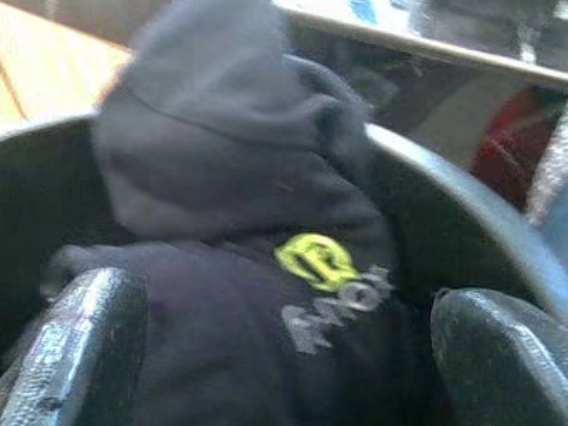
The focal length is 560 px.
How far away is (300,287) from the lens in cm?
19.2

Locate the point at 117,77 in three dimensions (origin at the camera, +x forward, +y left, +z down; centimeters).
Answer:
(23.1, 6.9, -5.6)

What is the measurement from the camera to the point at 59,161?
0.257m

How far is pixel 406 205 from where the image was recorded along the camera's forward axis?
0.677 ft

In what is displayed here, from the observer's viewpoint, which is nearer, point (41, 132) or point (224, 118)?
point (224, 118)

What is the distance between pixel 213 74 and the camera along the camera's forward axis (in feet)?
0.687

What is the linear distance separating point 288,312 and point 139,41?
0.127 meters

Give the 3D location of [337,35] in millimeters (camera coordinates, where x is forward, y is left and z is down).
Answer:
(462, -42, -141)

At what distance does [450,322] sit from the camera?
100 mm

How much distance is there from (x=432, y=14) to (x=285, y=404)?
350mm

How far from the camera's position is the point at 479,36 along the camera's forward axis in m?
0.399

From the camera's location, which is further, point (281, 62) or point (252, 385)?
point (281, 62)

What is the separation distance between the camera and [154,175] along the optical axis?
22.3cm

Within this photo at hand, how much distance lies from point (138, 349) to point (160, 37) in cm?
16.0

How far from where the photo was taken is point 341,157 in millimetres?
206

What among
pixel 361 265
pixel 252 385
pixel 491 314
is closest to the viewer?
pixel 491 314

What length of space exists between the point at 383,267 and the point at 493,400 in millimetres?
124

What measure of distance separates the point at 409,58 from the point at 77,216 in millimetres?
276

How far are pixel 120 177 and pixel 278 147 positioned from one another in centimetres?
7.9

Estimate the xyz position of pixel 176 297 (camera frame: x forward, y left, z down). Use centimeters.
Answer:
(16.6, 3.2, 2.5)

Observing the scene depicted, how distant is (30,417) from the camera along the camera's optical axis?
58 millimetres

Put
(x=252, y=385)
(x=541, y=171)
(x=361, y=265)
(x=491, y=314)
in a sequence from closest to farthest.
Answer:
(x=491, y=314) → (x=252, y=385) → (x=361, y=265) → (x=541, y=171)

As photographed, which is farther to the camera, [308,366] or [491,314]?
[308,366]
